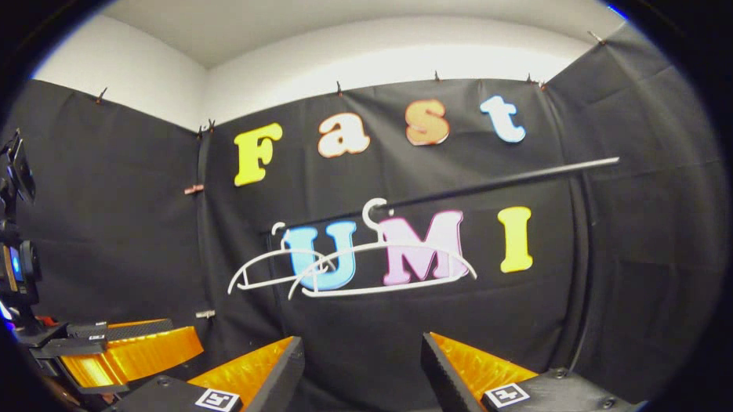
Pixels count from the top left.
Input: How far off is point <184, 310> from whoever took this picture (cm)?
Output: Looks like 80.8 centimeters.
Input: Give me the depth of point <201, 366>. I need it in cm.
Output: I'd say 73.2 centimeters.
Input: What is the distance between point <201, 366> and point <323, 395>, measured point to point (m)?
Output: Somewhere around 0.603 meters.
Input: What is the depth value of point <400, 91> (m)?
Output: It's roughly 1.083 meters from the lens.
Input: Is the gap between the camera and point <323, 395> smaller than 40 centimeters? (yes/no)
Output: No
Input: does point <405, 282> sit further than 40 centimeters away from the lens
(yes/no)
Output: Yes
